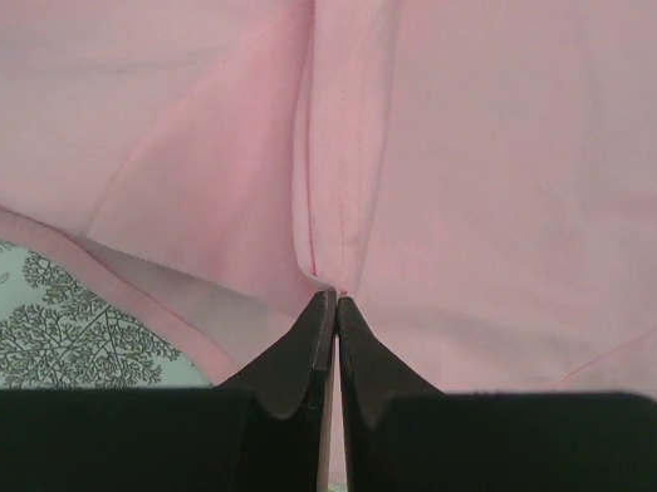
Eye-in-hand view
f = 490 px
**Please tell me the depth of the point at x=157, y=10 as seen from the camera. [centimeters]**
19.8 centimeters.

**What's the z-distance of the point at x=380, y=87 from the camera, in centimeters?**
21.8 centimeters.

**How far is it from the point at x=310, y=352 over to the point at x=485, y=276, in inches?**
7.3 inches.

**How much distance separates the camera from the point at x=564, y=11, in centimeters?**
23.2 centimeters.

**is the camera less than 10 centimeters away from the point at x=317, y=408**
Yes.

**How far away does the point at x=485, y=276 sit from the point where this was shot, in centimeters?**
26.1 centimeters.

